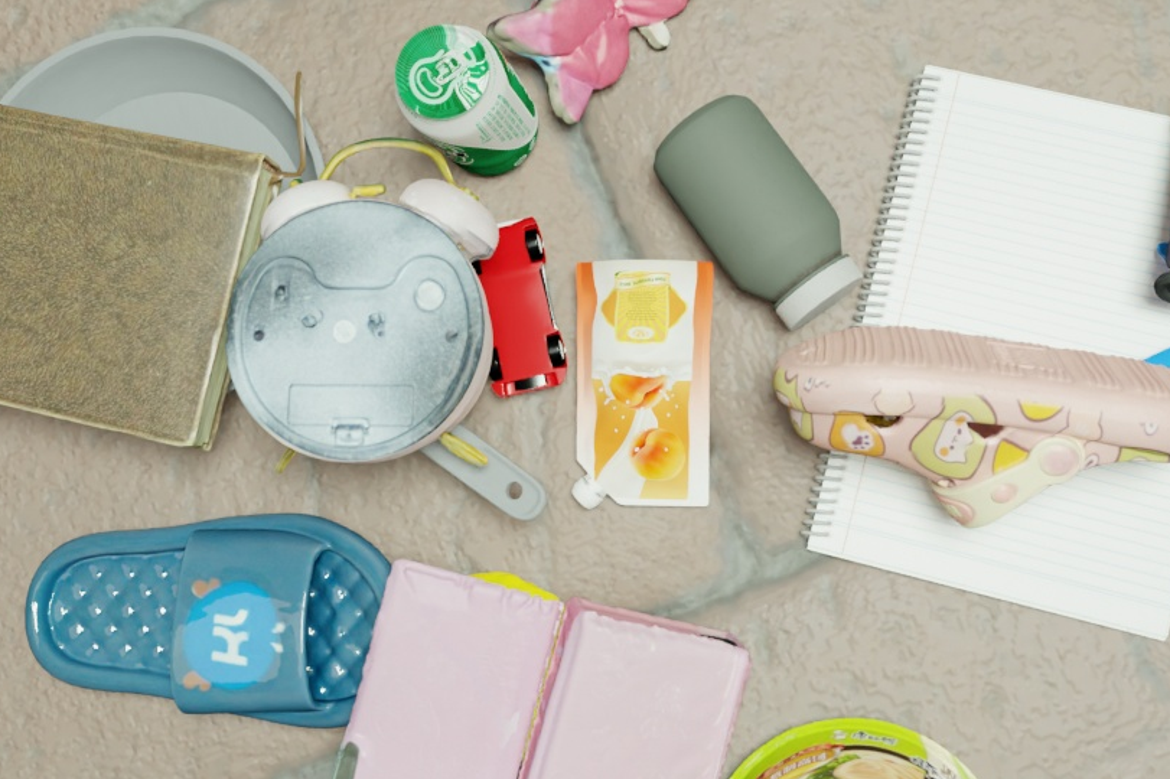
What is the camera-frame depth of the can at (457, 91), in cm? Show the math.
Edge pixels: (407, 40), (526, 158)
Physical size across the line of sight ~ 8.0 cm
Size in the image = sqrt((526 - 407)**2 + (158 - 40)**2) = 168 px
Focal length ~ 1320 px
Distance from the camera = focal length * physical size / size in the image = 1320 * 8.0 / 168 = 62.9 cm
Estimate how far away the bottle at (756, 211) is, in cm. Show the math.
Edge pixels: (687, 117), (829, 307)
Physical size across the line of sight ~ 11.4 cm
Size in the image = sqrt((829 - 687)**2 + (307 - 117)**2) = 237 px
Distance from the camera = focal length * physical size / size in the image = 1320 * 11.4 / 237 = 63.5 cm
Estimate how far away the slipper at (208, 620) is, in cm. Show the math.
Edge pixels: (31, 583), (374, 627)
Physical size across the line of sight ~ 17.0 cm
Size in the image = sqrt((374 - 31)**2 + (627 - 583)**2) = 346 px
Distance from the camera = focal length * physical size / size in the image = 1320 * 17.0 / 346 = 64.9 cm
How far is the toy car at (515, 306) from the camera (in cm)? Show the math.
Edge pixels: (500, 226), (536, 391)
Physical size across the line of sight ~ 8.5 cm
Size in the image = sqrt((536 - 500)**2 + (391 - 226)**2) = 169 px
Distance from the camera = focal length * physical size / size in the image = 1320 * 8.5 / 169 = 66.4 cm
